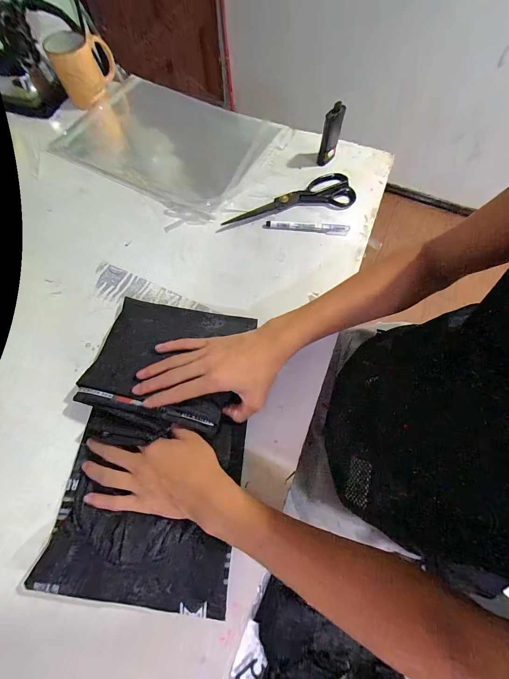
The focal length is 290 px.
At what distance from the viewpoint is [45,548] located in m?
0.314

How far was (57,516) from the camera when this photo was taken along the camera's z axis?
0.333 metres

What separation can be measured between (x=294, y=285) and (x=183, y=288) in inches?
6.84

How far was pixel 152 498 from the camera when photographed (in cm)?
31.0

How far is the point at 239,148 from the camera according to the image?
59.7 centimetres

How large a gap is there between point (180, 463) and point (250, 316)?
22.1 centimetres

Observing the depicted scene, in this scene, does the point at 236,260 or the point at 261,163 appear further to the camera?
the point at 261,163

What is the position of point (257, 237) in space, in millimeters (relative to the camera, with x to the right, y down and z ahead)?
(4, -172, 494)

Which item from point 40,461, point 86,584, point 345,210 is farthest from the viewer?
point 345,210

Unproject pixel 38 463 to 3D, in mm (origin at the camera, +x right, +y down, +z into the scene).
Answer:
(-265, 153, 359)

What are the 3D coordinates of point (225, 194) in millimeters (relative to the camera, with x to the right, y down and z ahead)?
(-51, -252, 511)

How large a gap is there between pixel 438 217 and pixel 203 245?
1.749 m

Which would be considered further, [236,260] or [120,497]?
[236,260]

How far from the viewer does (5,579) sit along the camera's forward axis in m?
0.313

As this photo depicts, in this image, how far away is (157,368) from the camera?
350 millimetres

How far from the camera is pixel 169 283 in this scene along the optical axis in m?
0.460

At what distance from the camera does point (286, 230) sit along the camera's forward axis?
0.495 metres

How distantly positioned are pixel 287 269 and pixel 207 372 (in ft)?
0.763

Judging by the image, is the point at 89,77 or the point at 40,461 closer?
the point at 40,461

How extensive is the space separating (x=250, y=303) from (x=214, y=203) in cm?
19.6

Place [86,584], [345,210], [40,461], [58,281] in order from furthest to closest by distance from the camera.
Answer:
[345,210], [58,281], [40,461], [86,584]

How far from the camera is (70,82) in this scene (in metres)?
0.581

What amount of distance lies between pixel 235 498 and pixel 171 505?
71 mm
